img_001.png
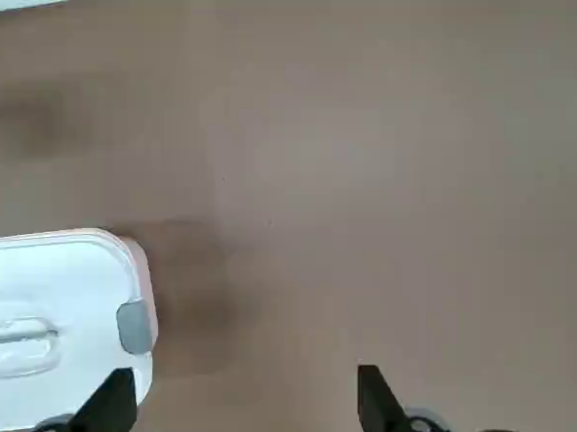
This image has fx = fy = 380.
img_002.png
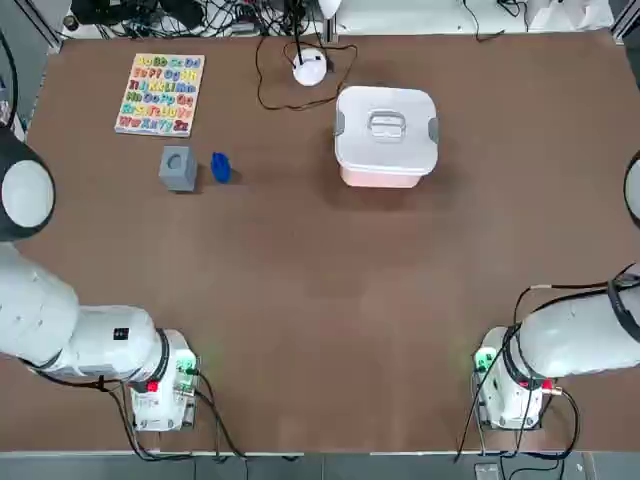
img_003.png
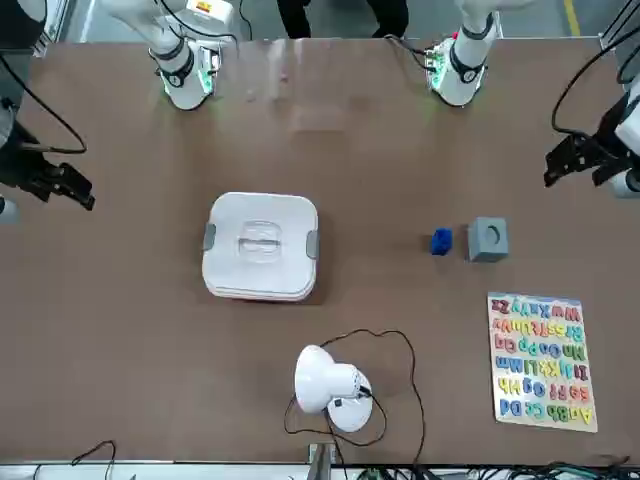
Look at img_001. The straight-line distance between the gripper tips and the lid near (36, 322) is 41.4 centimeters.
